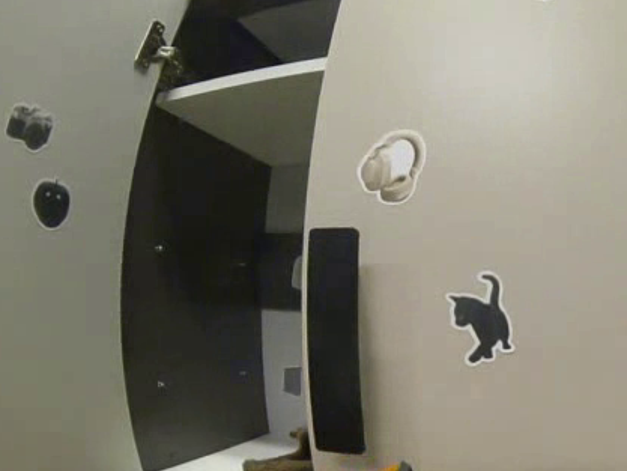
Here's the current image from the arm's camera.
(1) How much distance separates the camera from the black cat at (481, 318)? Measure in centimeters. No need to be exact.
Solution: 27 centimeters
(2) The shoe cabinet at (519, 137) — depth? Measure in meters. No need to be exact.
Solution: 0.28 meters
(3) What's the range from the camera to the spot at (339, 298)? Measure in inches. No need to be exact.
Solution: 11 inches
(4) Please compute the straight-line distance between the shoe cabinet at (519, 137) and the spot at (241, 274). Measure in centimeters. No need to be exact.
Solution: 50 centimeters
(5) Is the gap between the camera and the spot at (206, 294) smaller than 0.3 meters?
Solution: no
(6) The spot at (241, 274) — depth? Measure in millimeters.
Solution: 704 millimeters
